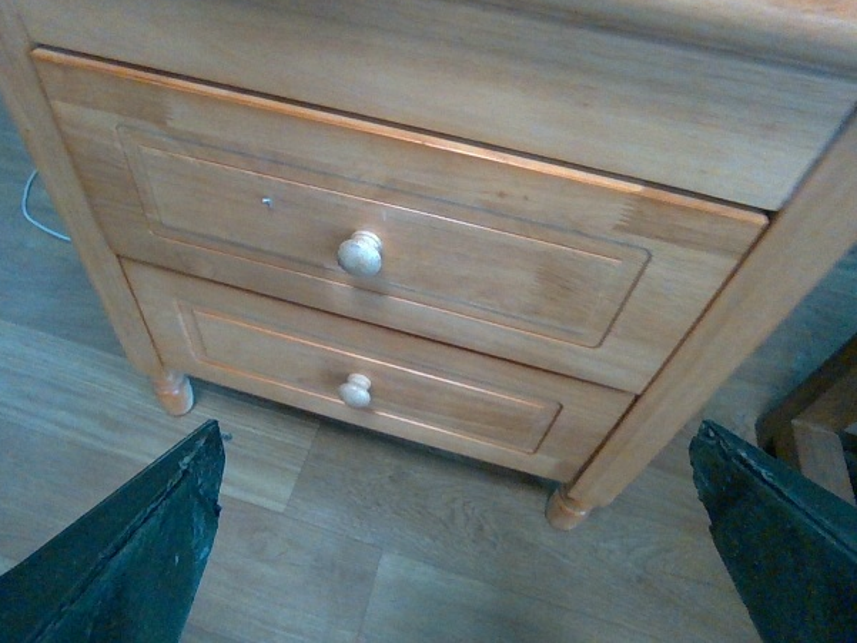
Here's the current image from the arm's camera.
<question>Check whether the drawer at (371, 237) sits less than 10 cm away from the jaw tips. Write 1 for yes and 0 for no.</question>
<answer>0</answer>
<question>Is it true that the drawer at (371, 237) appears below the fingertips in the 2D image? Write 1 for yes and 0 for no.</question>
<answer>0</answer>
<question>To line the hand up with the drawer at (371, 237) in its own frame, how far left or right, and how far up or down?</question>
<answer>2.5 cm to the left / 5.5 cm down</answer>
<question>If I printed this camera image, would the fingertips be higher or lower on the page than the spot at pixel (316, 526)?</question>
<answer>higher</answer>
